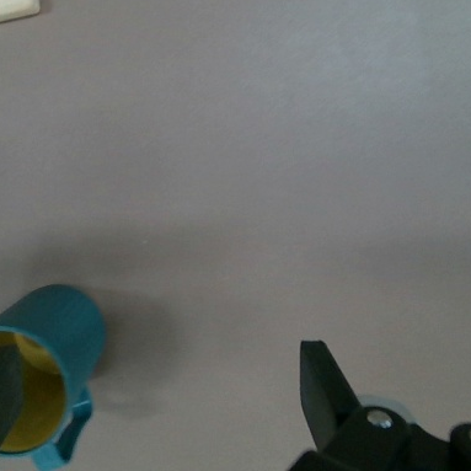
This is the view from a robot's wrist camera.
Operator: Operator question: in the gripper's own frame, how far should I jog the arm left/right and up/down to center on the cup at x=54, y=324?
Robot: left by 76 millimeters, down by 50 millimeters
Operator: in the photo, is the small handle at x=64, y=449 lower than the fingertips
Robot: yep
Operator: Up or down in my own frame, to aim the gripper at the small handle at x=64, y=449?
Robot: down
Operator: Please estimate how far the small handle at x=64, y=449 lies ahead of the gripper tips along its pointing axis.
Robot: approximately 126 millimeters
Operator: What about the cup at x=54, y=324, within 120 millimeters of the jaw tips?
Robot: nope
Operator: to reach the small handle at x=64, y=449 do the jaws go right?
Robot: nope
